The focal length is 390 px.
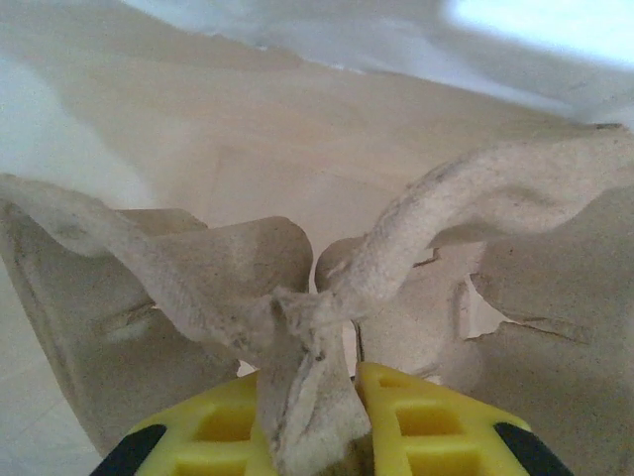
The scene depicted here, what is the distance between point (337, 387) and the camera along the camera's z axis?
61 mm

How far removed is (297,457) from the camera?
0.06 m

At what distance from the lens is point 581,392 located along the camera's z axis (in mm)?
109

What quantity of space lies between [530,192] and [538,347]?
0.227ft

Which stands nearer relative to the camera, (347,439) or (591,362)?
(347,439)

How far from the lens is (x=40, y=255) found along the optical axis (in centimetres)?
9.3

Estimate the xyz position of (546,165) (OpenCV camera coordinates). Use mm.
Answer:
(38, -12, 65)

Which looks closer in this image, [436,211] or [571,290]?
[436,211]

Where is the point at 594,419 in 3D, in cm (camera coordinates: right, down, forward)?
(7.6, 5.0, 10.6)

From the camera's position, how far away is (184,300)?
63 mm

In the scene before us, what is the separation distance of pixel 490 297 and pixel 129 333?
0.11 meters

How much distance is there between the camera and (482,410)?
0.219 feet

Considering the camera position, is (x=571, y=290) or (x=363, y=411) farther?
(x=571, y=290)

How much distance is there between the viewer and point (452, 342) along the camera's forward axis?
12.7 centimetres

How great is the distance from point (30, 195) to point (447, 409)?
0.287ft

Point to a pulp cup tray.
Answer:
(221,263)

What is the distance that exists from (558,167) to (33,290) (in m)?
0.12

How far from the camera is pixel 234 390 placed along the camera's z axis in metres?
0.08
